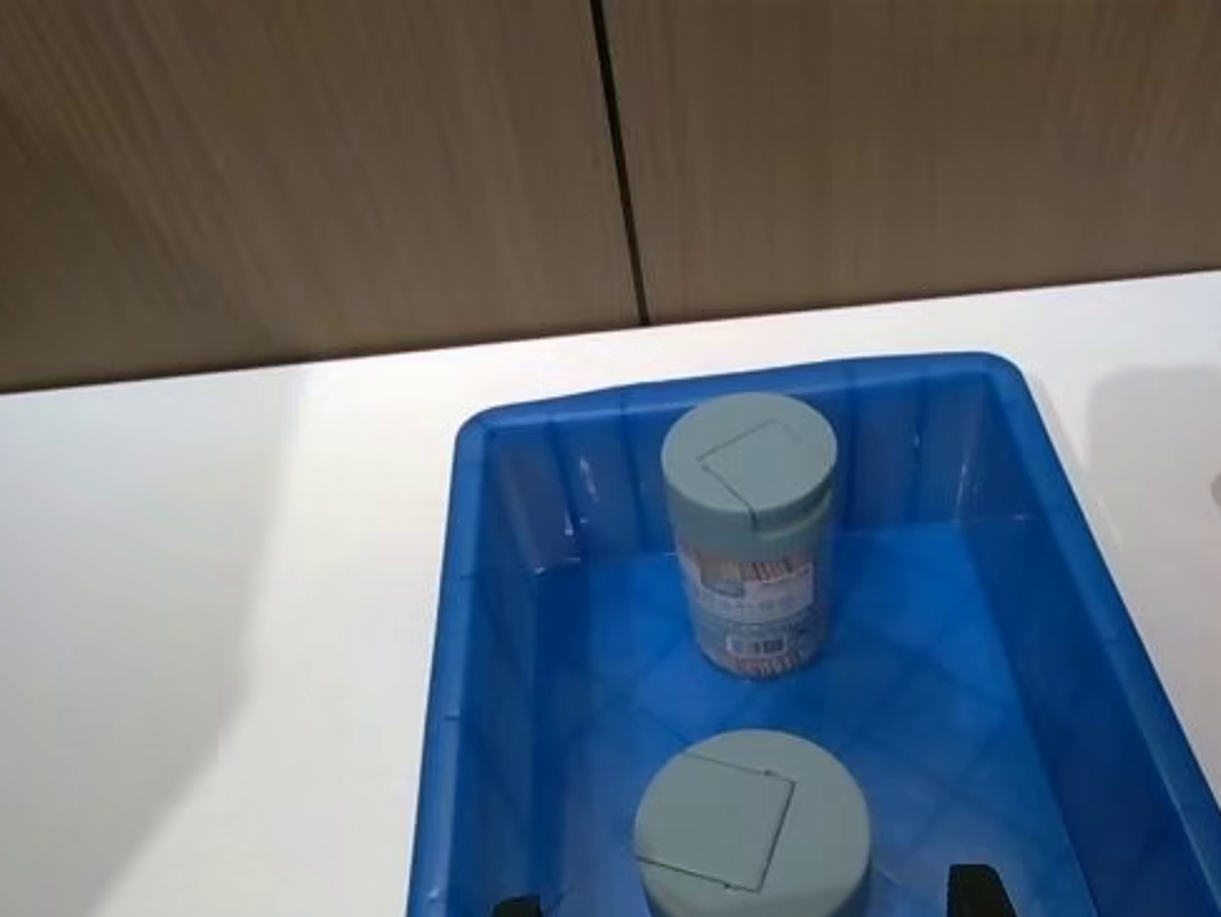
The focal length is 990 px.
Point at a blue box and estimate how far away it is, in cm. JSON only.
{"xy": [983, 689], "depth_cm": 30.4}
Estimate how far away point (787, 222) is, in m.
0.414
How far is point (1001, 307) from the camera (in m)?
0.440
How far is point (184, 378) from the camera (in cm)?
44.5
